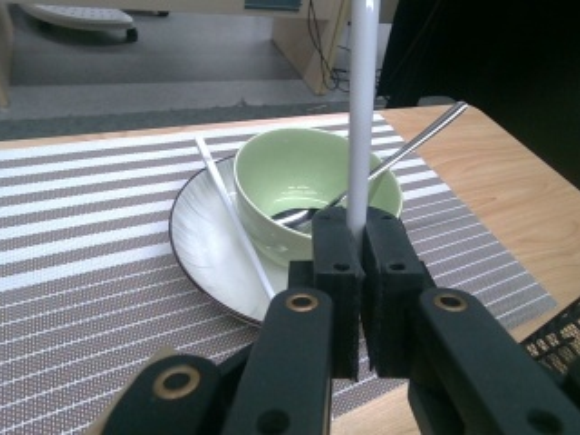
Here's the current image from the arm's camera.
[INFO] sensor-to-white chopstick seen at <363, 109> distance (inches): 3.5
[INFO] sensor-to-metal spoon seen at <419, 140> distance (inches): 11.6
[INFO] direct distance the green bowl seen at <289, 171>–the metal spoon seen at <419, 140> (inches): 4.1
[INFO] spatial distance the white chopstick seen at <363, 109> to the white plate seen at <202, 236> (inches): 9.1
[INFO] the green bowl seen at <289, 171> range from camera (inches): 12.6
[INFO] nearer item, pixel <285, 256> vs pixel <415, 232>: pixel <285, 256>
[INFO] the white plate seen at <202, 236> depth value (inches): 11.9
